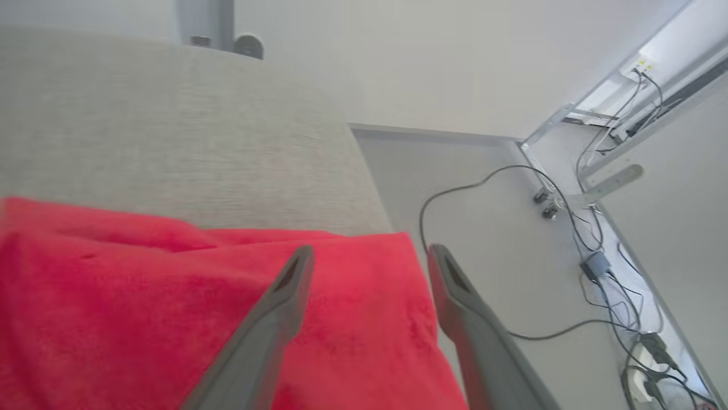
> Say whether pixel <223, 169> is located less than 4 inches from the camera that shot this.
no
> How far away does pixel <81, 191> sit from the point where this was shot?
Approximately 6.7 inches.
> Pixel <81, 135> and pixel <190, 28>: which of them is farther from the lens?
I'd go with pixel <190, 28>.
> What's the range from the camera to pixel <245, 167>?
The camera is 8.6 inches from pixel <245, 167>.
> Is distance camera to pixel <78, 173> smaller than 13 inches?
yes
> Tell me how far it is between pixel <81, 135> and pixel <245, 167>.
About 4.4 inches, straight-line.
> what is distance between pixel <190, 28> and pixel <63, 192>
Estimated: 12.9 inches.
